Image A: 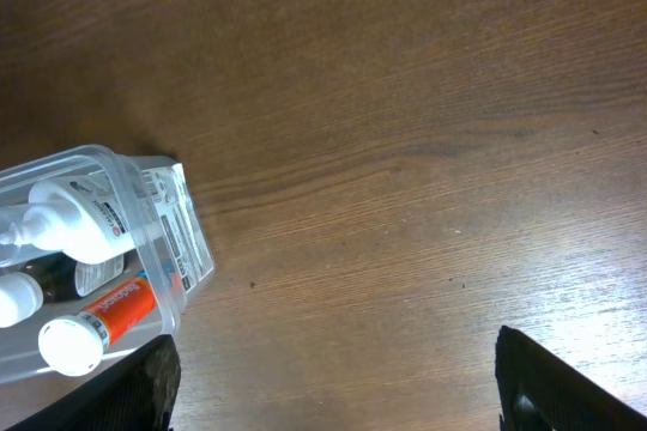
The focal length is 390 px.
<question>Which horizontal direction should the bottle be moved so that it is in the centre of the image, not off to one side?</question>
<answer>right</answer>
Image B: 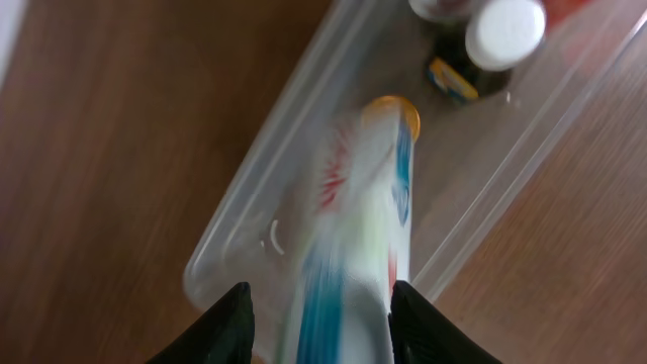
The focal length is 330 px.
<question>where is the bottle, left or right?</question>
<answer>right</answer>
